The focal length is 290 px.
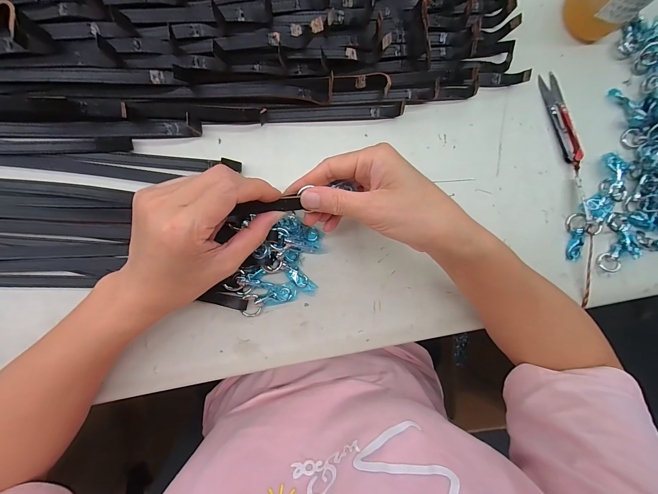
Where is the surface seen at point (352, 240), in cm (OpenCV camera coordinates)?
(2.5, -0.6, 30.6)

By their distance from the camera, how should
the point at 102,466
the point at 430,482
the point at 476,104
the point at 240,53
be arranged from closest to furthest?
the point at 430,482 < the point at 240,53 < the point at 476,104 < the point at 102,466

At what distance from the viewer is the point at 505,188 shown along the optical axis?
1.078ft

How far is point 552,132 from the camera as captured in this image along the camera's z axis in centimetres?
33.5

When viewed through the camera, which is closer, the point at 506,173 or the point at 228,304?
the point at 228,304

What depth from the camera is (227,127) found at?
287mm

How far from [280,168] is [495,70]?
0.262 meters

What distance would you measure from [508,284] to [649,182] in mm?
257

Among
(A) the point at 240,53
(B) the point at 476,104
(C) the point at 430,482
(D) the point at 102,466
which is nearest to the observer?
(C) the point at 430,482

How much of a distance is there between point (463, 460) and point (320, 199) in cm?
23.1

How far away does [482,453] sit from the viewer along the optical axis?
24.2 cm

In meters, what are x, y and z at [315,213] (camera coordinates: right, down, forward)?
(-0.012, -0.029, 0.252)

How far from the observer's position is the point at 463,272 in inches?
9.75

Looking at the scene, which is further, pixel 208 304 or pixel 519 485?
pixel 208 304

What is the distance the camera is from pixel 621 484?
0.616 ft

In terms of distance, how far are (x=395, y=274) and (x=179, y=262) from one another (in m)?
0.207

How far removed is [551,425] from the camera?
0.236 metres

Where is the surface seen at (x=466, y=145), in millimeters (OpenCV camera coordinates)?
(153, -113, 325)

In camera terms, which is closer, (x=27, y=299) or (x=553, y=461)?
(x=553, y=461)

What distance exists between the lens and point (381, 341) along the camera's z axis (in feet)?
1.004

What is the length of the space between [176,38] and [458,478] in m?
0.411

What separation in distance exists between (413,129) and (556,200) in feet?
0.621

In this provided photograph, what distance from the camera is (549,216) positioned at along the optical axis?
33.6 cm
